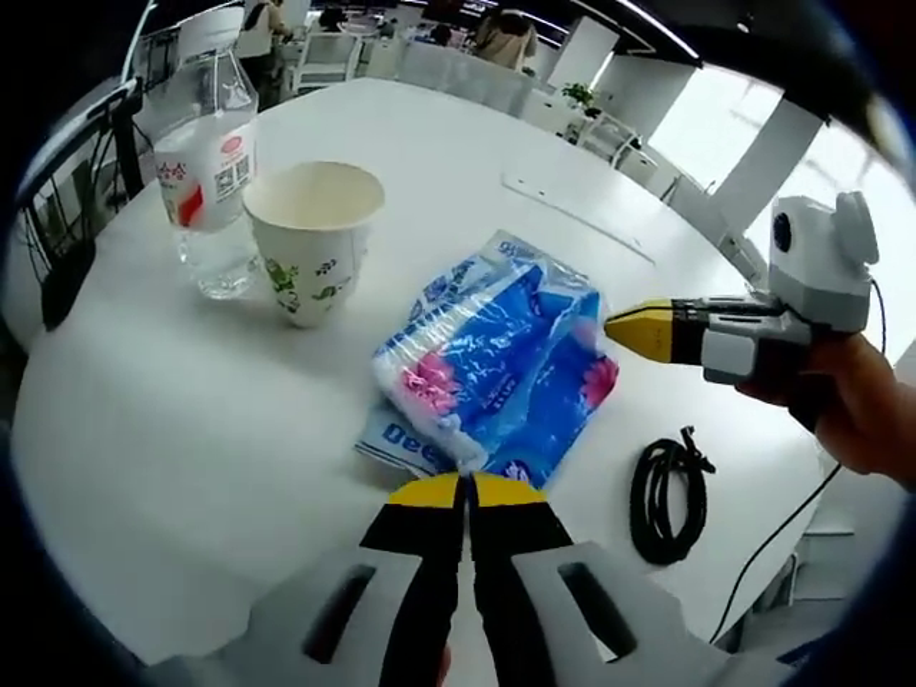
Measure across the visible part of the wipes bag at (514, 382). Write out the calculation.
Real size: about 12.3 cm
Edges: (412, 310), (581, 430)
Apparent size = sqrt((581 - 412)^2 + (430 - 310)^2) = 207 px
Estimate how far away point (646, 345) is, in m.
0.152
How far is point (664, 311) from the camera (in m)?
0.149
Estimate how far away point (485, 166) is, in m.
0.387
